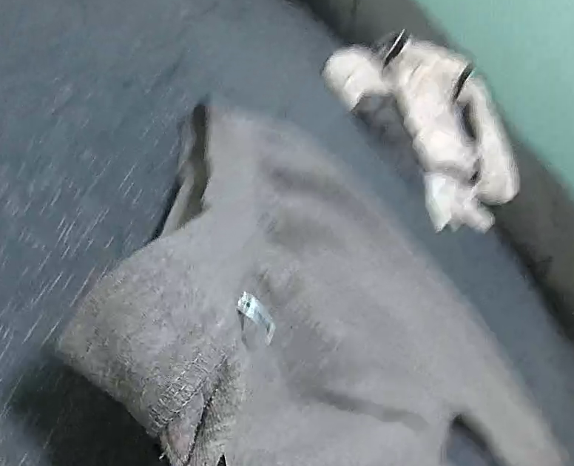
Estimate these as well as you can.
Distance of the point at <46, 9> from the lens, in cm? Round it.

33 cm

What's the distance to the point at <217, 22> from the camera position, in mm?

557 mm

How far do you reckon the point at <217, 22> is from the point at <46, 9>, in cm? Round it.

27 cm

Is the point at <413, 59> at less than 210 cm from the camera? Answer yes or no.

yes

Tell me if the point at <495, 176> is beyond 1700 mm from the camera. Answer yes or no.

no

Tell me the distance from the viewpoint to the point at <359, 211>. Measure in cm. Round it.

48 cm

